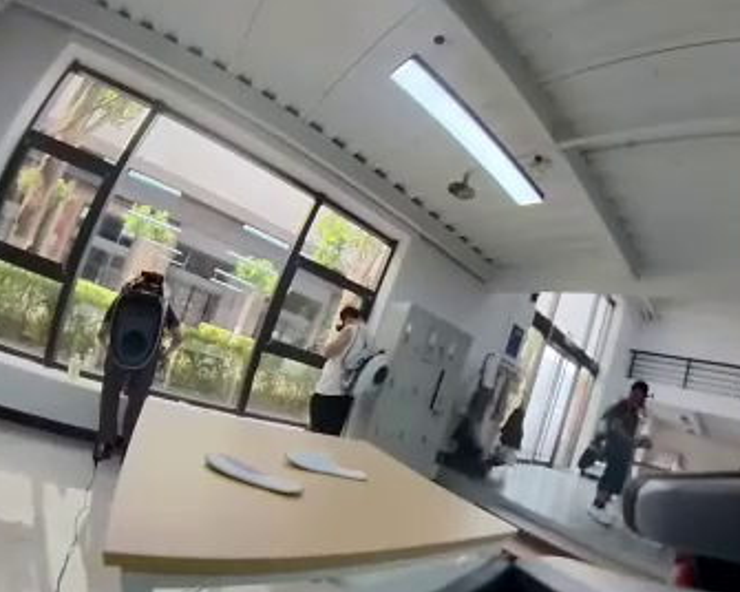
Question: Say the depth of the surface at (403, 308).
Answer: ~122.9 in.

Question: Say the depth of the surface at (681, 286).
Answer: ~78.2 in.

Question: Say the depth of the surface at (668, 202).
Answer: ~66.9 in.

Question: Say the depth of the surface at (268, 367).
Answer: ~125.4 in.

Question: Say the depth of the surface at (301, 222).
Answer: ~134.2 in.

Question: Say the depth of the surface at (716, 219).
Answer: ~58.9 in.

